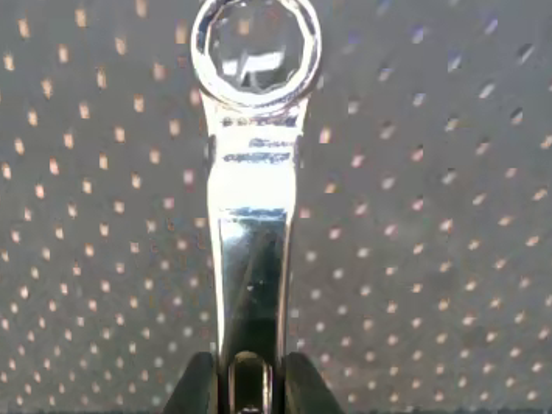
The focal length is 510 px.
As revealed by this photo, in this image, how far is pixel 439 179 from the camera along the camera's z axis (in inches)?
8.99

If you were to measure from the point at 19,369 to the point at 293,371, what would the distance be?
0.31m

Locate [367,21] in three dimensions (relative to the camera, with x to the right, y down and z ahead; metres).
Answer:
(0.034, -0.070, 0.192)

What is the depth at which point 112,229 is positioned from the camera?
25.5 centimetres

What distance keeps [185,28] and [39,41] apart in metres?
0.06

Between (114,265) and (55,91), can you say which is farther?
(114,265)

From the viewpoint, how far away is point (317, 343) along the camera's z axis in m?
0.29

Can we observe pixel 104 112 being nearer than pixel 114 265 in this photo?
Yes

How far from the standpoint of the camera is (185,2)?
0.625ft

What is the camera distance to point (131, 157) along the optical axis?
0.756 ft

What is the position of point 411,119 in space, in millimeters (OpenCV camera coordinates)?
(55, -36, 213)

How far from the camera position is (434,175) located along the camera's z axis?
0.23 meters

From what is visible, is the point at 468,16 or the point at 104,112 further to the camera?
the point at 104,112

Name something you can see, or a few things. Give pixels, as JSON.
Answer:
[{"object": "chrome wrench", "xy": [252, 215]}]

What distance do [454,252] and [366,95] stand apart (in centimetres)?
9.4

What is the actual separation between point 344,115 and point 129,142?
9.6 cm

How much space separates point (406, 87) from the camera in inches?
8.09

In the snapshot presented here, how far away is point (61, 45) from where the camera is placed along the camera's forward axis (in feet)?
0.66
